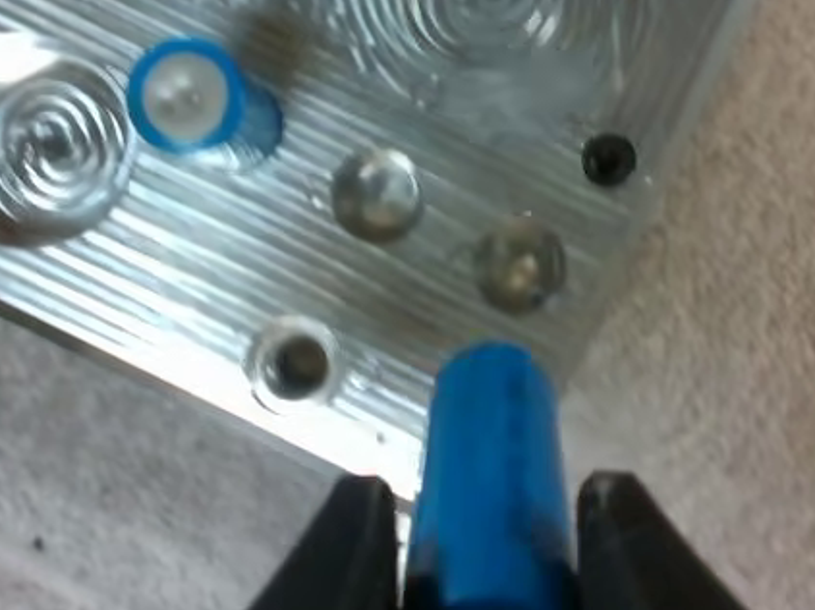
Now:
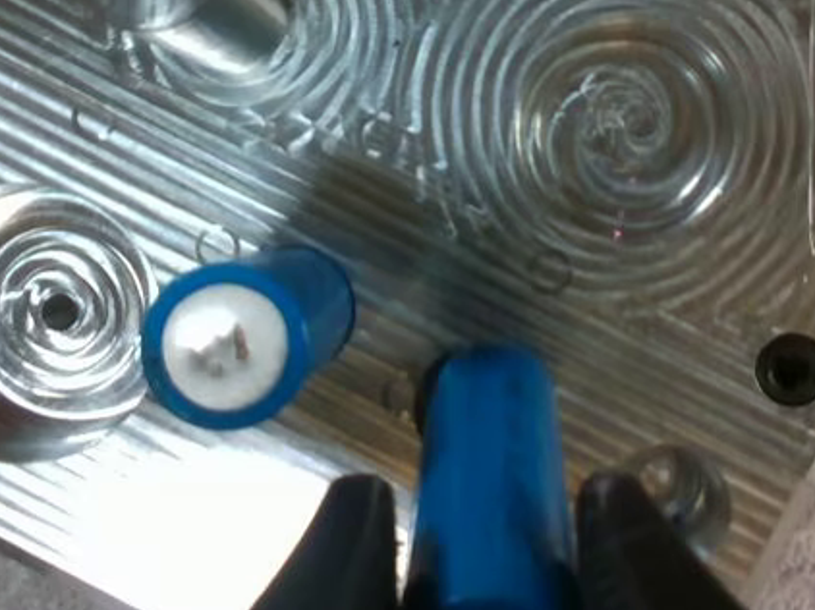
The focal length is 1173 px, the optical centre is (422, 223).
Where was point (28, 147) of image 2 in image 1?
[28, 5]
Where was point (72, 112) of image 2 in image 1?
out of view
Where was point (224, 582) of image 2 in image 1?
[187, 332]
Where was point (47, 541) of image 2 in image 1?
[50, 307]
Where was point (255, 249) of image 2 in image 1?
hidden
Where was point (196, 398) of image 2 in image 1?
[162, 134]
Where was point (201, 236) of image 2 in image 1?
hidden
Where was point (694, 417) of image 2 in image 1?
[535, 196]
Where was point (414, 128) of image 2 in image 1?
out of view
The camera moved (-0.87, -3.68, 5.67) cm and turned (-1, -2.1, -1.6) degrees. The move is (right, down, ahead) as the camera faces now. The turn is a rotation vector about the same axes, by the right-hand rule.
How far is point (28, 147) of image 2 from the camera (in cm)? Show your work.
Match in image 1: (28, 5)
Lens distortion: small
Without the rotation = (28, 5) rotated by (1, 2.1, 1.6) degrees = (80, -24)
Disparity in y = -24 - 147 = -171 px
Pixels from centre = -24 - 223 = -247 px
Depth = (focal length * move down - pixels from centre * move ahead) / disparity = (1173 * (-3.68) - (-247) * 5.67) / (-171) = (-4316.64 - (-1400.49)) / (-171) = -2916.15 / (-171) = 17.1 cm
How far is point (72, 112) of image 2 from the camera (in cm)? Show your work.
Match in image 1: out of view, so can't triangulate
Depth by eye: about 17.2 cm
